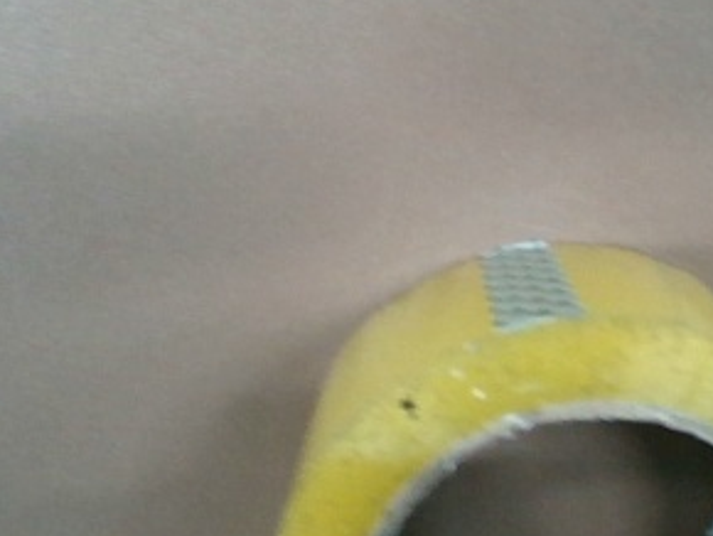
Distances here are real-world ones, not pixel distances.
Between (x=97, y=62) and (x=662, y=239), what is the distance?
0.116 metres

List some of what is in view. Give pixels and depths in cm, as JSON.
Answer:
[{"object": "tape", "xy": [414, 419], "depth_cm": 14.7}]

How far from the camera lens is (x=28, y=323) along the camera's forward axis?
0.202 metres

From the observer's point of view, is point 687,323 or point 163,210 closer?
point 687,323

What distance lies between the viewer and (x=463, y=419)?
14.6 cm

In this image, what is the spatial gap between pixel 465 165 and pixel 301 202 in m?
0.033

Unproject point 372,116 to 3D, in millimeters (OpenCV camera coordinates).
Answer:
(4, -29, 185)

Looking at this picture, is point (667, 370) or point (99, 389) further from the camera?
point (99, 389)

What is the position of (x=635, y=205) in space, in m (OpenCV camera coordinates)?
(0.056, -0.013, 0.186)

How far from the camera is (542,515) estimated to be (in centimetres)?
20.5

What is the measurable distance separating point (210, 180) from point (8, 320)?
0.051 m

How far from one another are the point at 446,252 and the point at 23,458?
3.92 inches

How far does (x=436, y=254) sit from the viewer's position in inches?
7.55

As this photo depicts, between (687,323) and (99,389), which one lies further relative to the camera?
(99,389)

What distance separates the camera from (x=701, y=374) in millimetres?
142

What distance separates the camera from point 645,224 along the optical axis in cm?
18.7

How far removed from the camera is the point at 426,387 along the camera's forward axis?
0.479 ft

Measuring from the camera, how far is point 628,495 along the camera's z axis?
203 millimetres
